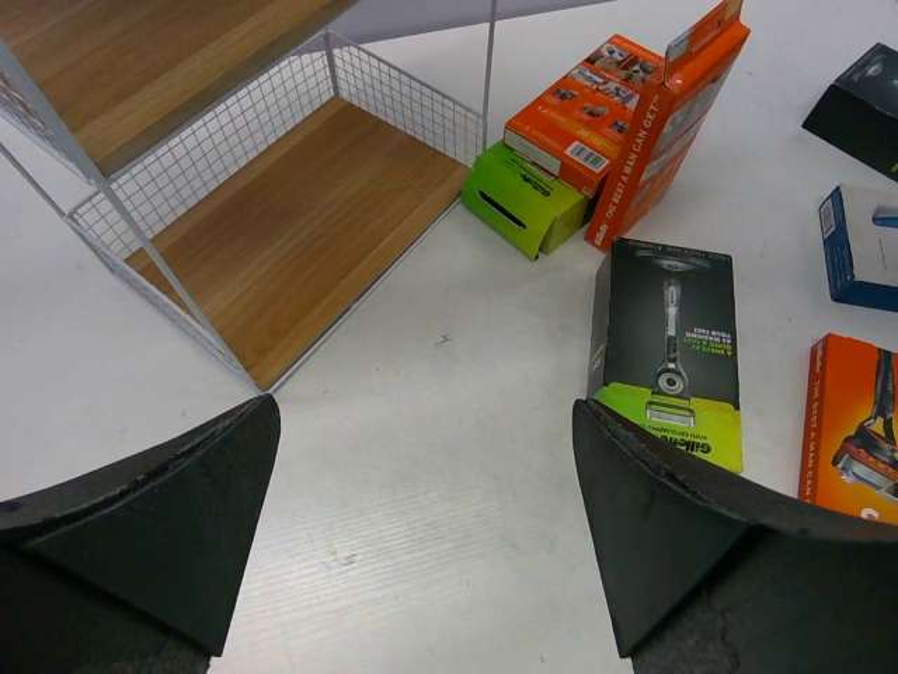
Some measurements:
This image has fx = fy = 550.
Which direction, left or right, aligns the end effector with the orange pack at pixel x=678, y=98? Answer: right
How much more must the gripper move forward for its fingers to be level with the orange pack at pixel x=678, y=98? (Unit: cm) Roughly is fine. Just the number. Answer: 27
